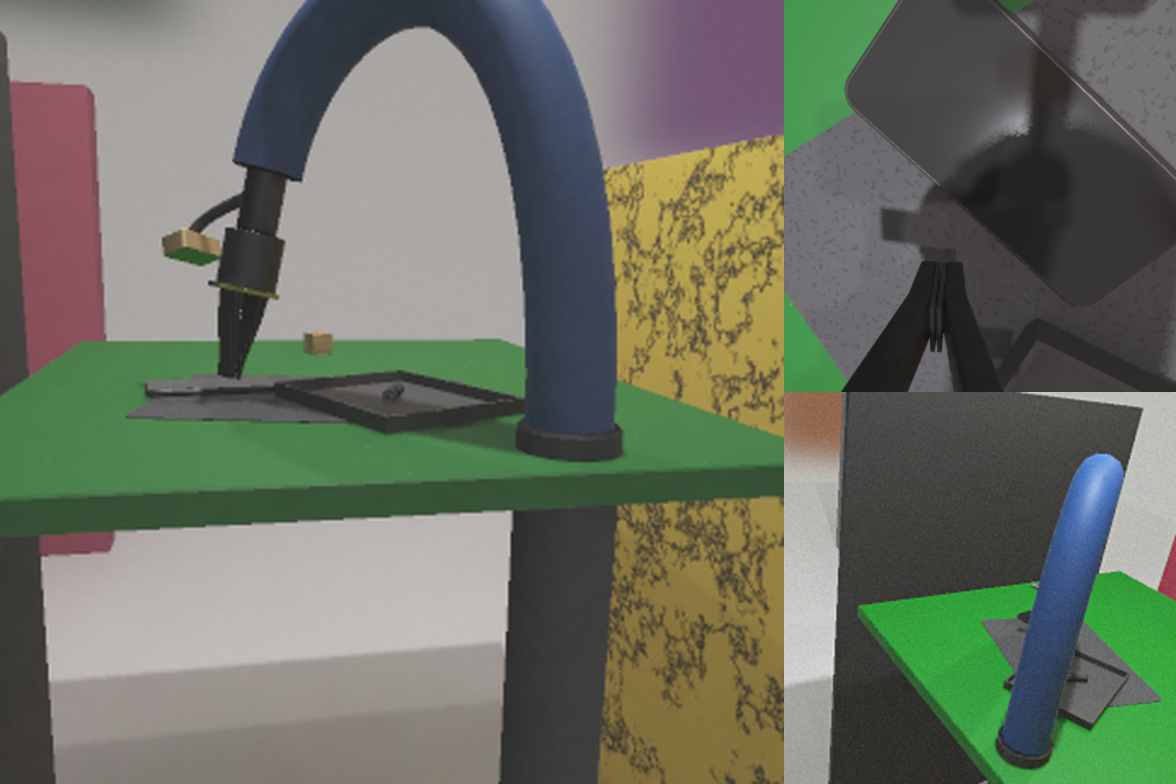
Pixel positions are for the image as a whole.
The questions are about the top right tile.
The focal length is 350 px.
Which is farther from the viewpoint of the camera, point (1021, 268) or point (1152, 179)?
point (1021, 268)

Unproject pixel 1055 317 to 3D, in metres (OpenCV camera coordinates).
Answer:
(0.036, 0.058, 0.171)

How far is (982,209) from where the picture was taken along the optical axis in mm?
150

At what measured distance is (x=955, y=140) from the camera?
14.3 centimetres

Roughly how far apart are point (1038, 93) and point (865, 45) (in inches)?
2.99

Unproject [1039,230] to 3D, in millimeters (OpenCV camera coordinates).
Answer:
(25, 14, 149)

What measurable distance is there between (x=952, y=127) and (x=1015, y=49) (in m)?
0.037

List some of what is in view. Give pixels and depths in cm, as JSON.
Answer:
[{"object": "phone", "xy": [1021, 145], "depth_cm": 13.9}]

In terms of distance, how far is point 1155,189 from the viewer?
5.38 inches

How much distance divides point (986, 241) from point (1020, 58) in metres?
0.080

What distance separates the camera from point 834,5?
5.62 inches

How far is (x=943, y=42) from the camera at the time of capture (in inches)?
5.18

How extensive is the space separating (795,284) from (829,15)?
139 millimetres

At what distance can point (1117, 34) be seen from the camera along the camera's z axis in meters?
0.130

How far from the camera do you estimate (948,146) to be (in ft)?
0.472

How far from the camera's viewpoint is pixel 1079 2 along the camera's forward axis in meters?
0.128
